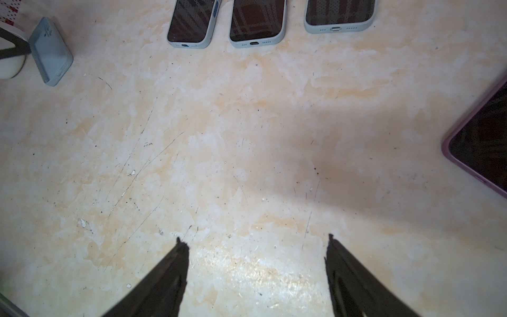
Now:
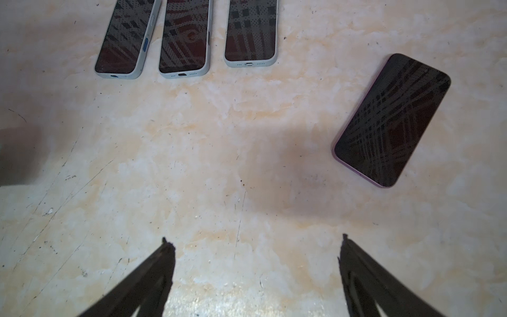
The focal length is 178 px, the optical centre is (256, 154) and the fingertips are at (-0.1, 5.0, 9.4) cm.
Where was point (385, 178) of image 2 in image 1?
out of view
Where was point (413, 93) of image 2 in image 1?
out of view
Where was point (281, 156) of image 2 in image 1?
[368, 146]
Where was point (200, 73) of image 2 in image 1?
[274, 41]
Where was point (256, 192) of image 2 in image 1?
[332, 184]
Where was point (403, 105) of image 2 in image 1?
out of view
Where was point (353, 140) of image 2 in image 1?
[486, 136]
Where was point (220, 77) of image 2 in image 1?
[297, 45]
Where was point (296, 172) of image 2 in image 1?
[387, 167]
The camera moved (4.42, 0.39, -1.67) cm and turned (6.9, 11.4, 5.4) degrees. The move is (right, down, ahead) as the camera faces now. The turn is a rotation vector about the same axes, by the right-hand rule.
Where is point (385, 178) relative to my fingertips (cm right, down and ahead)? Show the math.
In image 1: out of view, so can't triangulate
Estimated depth ≈ 18.7 cm
Right of the camera = (x - centre x) · depth / focal length = (385 - 256) · 18.7 / 178 = 13.6 cm
Down from the camera = (y - centre y) · depth / focal length = (178 - 154) · 18.7 / 178 = 2.5 cm
Offset = (right, down, depth) - fingertips = (13.6, 2.5, 18.7) - (-0.1, 5.0, 9.4) = (13.7, -2.5, 9.3) cm
Between the fingers? no
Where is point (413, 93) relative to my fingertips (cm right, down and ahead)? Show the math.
In image 1: out of view, so can't triangulate
Estimated depth ≈ 20.2 cm
Right of the camera ≈ 17.8 cm
Down from the camera ≈ -6.6 cm
Offset = (right, down, depth) - fingertips = (17.8, -6.6, 20.2) - (-0.1, 5.0, 9.4) = (17.9, -11.6, 10.8) cm
Between the fingers? no
